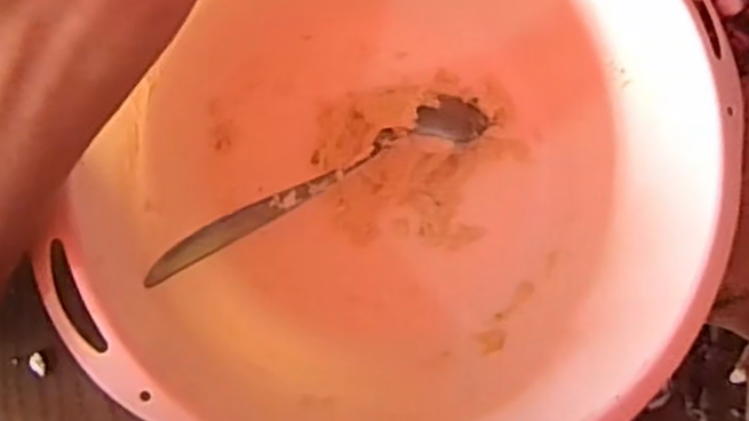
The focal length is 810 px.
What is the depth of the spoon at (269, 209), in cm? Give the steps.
Edges: (147, 272), (488, 116)
True span parallel to the image plane ≈ 15.7 cm
Span in the image = √((488 - 147)² + (272 - 116)²) = 375 px
Distance from the camera = focal length · true span / span in the image = 810 · 15.7 / 375 = 33.9 cm
